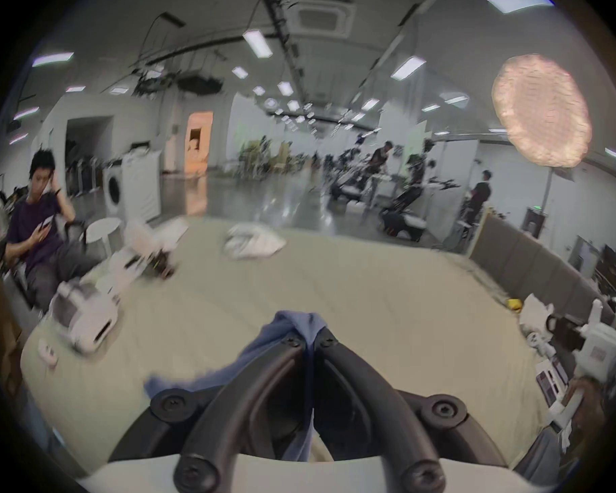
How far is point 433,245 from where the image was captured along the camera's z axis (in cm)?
257.4

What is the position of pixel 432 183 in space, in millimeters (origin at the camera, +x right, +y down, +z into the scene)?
(1718, -875, 2189)

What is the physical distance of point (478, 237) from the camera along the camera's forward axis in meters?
0.978

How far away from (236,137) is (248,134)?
0.447m

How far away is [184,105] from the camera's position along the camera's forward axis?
4.712 meters

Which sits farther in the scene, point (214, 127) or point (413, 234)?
point (214, 127)

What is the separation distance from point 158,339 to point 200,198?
3606 millimetres

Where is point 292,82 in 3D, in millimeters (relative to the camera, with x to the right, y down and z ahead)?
(-598, -5913, 5246)

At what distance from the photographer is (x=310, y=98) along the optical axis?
560.6 centimetres

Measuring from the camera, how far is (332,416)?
69mm

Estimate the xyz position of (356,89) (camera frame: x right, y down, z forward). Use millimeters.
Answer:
(1734, -5761, 5294)

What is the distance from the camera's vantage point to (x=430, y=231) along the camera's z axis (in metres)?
3.036

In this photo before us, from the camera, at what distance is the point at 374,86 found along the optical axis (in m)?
4.836

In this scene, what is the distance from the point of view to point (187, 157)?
5.640m

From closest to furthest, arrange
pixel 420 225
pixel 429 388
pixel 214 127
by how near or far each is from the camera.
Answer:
pixel 429 388 → pixel 420 225 → pixel 214 127

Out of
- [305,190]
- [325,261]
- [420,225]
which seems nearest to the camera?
[325,261]

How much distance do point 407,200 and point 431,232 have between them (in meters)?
1.019

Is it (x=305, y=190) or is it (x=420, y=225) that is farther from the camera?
(x=305, y=190)

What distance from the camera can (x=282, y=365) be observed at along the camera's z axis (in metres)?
0.074

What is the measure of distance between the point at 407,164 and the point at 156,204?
353.8 cm

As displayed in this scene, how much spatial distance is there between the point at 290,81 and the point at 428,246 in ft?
22.993

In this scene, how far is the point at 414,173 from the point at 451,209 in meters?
0.857

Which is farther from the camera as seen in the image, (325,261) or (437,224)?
(437,224)
